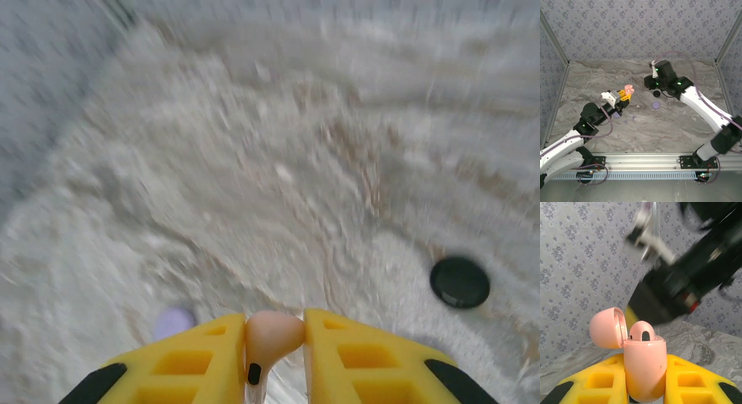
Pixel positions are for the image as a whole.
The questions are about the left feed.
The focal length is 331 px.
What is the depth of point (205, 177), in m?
0.454
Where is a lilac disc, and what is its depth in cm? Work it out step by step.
Position in the image: (174, 321)
Edge pixels: (154, 327), (192, 313)
Size in the image = √((192 - 154)² + (327 - 313)²) = 40 px
Actual size ≈ 4.6 cm
Depth = focal length · actual size / size in the image = 331 · 4.6 / 40 = 38.1 cm
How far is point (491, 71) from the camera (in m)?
0.381
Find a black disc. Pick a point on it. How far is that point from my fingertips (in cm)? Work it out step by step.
Where the fingertips would meet: pixel (274, 326), depth ≈ 9.3 cm
Black disc: pixel (460, 282), depth ≈ 29.4 cm
Ahead = object depth - fingertip depth = 29.4 - 9.3 = 20.1 cm
Right of the fingertips ≈ 16.9 cm
Down from the fingertips ≈ 3.7 cm
Straight-line distance = √(ahead² + right² + down²) = √(20.1² + 16.9² + 3.7²) = 26.5 cm
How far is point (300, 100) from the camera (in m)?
0.452
